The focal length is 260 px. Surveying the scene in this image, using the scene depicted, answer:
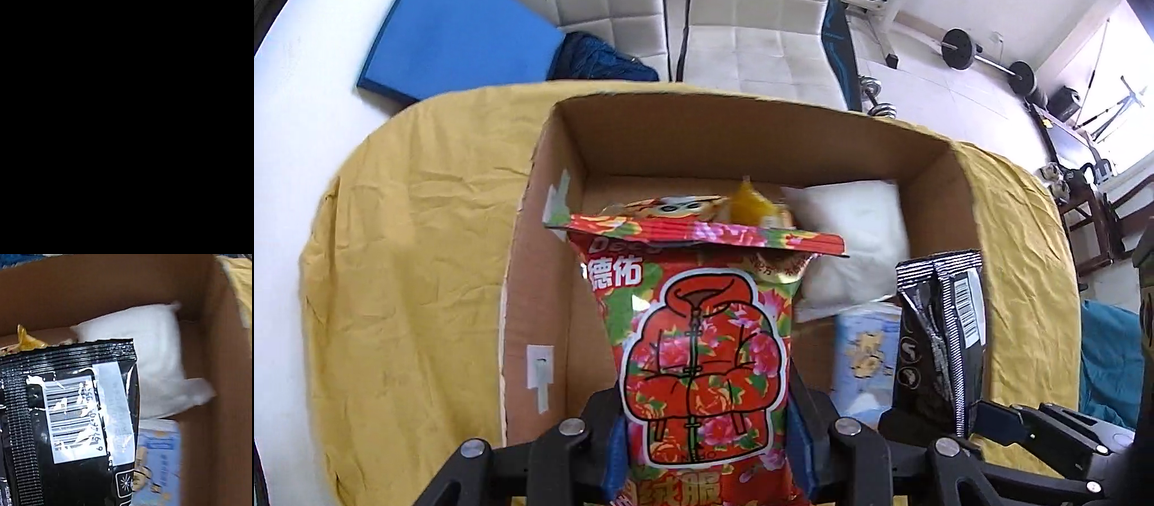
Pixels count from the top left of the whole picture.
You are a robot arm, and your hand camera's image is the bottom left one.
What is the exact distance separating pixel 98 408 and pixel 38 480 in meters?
0.032

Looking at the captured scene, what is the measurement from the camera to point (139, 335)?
0.791 feet

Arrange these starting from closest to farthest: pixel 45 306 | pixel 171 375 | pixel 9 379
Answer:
pixel 9 379
pixel 171 375
pixel 45 306

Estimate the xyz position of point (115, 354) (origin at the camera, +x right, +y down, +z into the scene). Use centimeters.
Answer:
(-0.3, -0.9, 9.3)

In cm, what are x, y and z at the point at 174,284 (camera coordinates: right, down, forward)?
(5.0, -9.6, 24.9)

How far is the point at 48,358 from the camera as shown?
0.285 ft

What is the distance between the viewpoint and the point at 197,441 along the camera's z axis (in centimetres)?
24.6

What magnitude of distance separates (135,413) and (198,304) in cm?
21.5

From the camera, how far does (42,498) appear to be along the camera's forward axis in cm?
7.9

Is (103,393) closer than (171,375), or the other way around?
(103,393)

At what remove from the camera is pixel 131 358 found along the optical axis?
9.5 cm

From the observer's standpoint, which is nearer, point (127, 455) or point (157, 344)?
point (127, 455)

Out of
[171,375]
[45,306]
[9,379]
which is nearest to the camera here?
[9,379]

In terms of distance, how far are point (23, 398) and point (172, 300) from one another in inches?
8.90

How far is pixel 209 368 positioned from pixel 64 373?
20.0cm

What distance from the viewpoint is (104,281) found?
9.82 inches

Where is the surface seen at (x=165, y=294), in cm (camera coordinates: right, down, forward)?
(4.3, -9.0, 26.3)

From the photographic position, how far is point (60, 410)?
0.279 feet

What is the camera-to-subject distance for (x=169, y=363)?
9.43 inches

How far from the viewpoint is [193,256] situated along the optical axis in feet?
0.693

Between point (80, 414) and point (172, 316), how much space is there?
206mm

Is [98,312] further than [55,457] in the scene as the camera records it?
Yes

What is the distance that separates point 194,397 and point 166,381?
3.2 centimetres
